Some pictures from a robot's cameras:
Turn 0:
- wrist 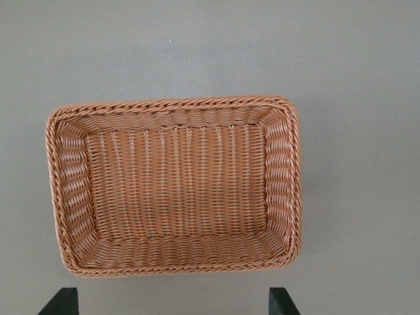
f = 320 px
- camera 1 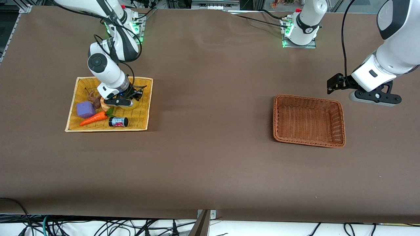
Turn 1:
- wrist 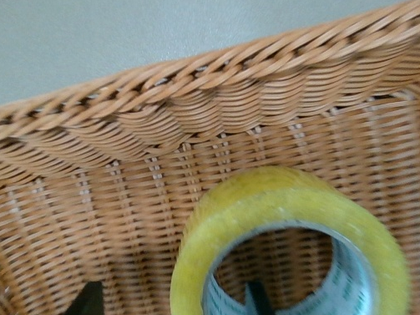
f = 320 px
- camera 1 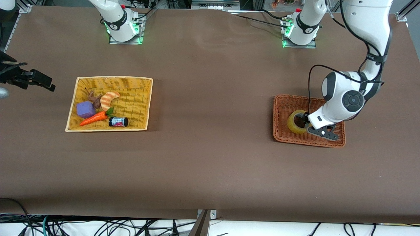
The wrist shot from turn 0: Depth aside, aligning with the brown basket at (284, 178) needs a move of 137 mm to the right and 28 mm up.
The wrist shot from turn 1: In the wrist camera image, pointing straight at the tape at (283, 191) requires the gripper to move up.
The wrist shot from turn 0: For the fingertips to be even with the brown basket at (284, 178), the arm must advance 299 mm.
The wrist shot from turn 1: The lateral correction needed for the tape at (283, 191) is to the right.
